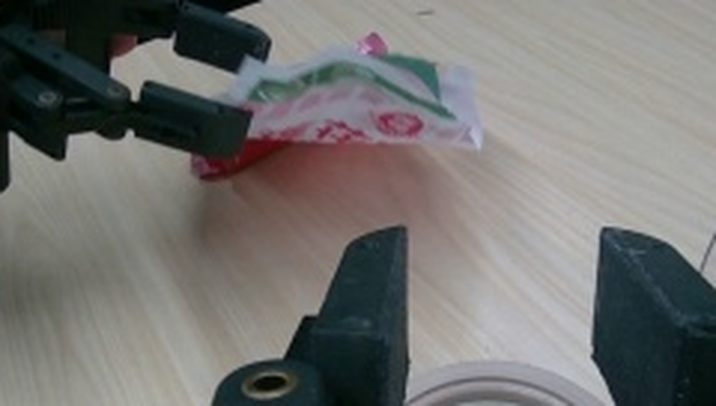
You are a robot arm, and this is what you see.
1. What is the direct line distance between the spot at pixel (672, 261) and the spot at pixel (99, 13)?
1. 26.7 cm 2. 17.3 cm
1
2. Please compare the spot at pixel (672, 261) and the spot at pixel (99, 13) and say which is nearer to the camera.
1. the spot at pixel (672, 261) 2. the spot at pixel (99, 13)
1
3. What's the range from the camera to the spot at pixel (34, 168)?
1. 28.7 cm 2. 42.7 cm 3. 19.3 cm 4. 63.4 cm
2
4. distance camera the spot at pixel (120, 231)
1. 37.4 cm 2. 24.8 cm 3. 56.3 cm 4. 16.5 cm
1
